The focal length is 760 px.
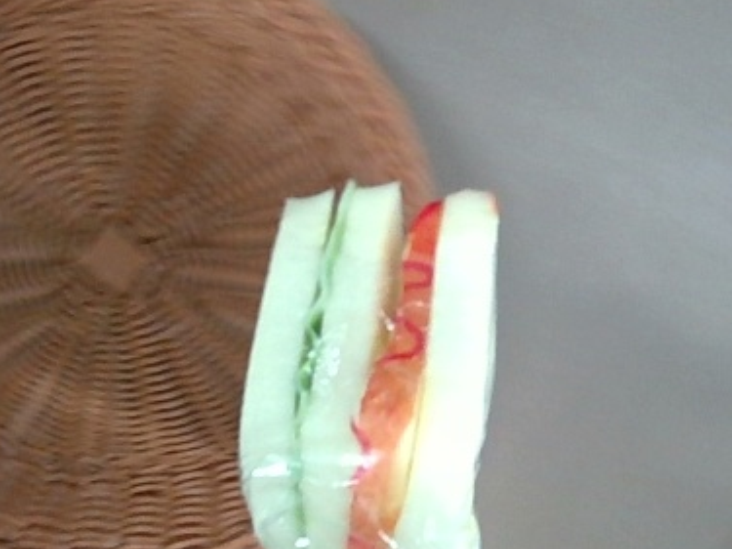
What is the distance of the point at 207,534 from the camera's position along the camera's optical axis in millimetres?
362

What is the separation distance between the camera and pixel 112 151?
0.364 m

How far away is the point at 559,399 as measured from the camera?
0.378 m

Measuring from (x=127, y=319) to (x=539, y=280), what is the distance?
0.200m

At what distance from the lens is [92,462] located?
0.385m

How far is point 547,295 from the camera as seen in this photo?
368 mm

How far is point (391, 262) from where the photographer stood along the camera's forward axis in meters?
0.140

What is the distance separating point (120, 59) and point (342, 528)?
288mm

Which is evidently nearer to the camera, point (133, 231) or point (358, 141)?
point (358, 141)

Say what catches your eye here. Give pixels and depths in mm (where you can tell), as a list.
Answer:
- clear-wrapped sandwich [379, 409]
- brown basket [41, 253]: 375 mm

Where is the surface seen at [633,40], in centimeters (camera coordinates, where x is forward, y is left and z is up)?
(34.0, -12.4, 10.8)

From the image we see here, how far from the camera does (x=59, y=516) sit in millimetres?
374

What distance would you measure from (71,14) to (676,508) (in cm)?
37.8

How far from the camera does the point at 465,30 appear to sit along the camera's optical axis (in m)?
0.346

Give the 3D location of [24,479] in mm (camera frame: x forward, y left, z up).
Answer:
(380, 162, -99)

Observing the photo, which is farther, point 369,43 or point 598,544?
point 598,544

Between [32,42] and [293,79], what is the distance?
0.116 meters

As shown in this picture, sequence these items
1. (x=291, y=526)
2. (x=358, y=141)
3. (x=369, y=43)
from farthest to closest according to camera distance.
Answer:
(x=369, y=43)
(x=358, y=141)
(x=291, y=526)
